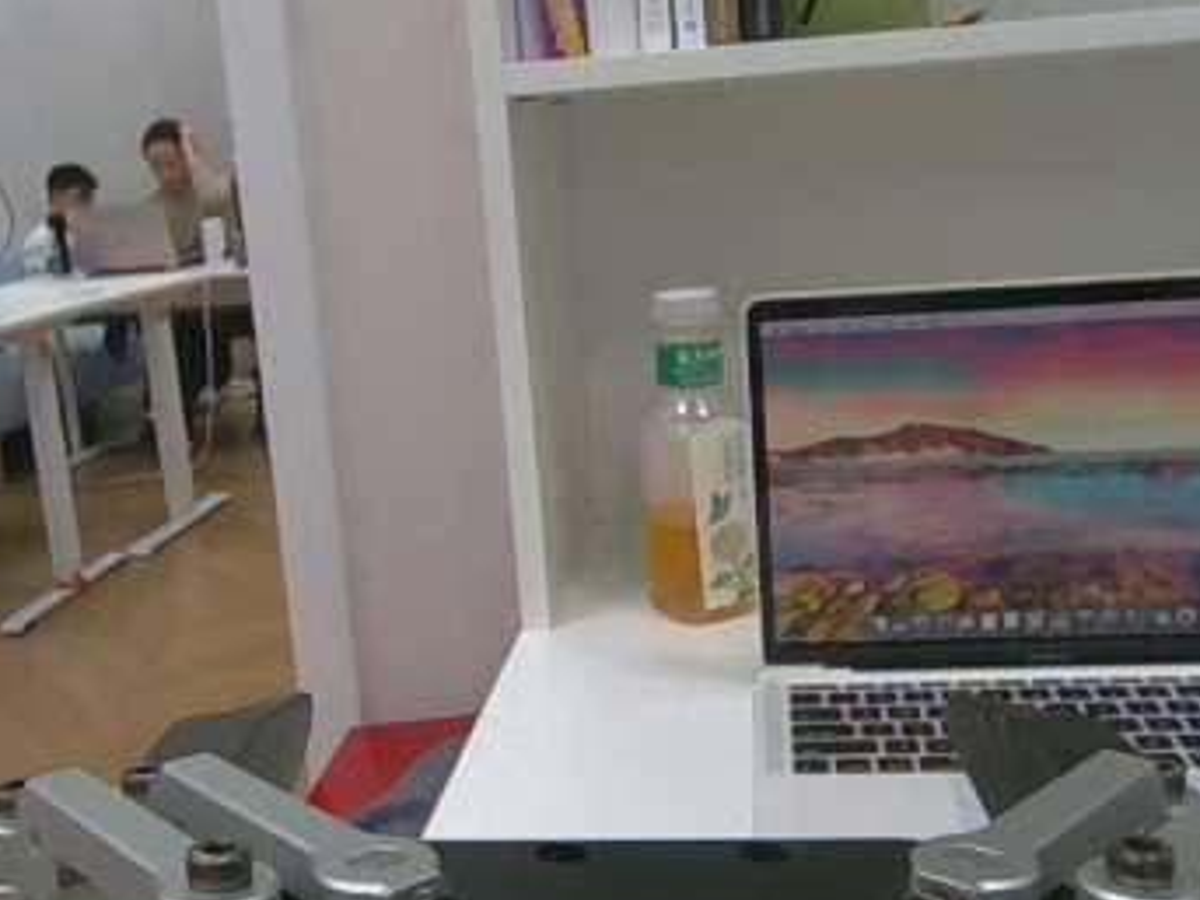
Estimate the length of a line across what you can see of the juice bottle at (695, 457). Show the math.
Actual size ≈ 20.3 cm
Opposite edges: (689, 288), (702, 620)
Size in pixels = √((702 − 689)² + (620 − 288)²) = 332 px
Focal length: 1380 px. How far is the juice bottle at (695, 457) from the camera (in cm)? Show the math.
Depth = focal length × actual size / size in pixels = 1380 × 20.3 / 332 = 84.4 cm
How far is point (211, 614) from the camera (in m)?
3.25
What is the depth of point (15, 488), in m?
4.62
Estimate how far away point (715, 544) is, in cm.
84.1
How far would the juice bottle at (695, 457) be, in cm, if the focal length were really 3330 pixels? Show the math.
Depth = focal length × actual size / size in pixels = 3330 × 20.3 / 332 = 203.6 cm
